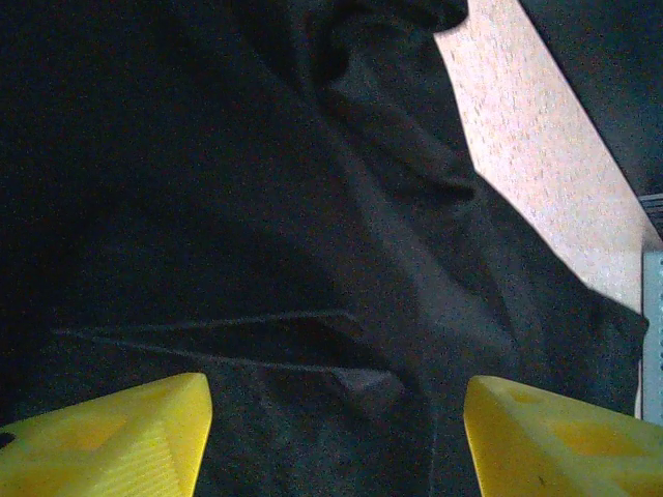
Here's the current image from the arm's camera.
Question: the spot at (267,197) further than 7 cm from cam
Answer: yep

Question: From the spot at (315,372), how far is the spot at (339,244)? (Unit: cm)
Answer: 5.6 cm

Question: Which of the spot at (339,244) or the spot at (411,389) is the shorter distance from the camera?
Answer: the spot at (339,244)

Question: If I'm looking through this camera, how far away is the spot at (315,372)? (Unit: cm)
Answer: 17.1 cm

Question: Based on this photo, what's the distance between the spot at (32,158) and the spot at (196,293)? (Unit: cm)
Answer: 6.2 cm

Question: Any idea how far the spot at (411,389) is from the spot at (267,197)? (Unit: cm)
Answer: 12.8 cm

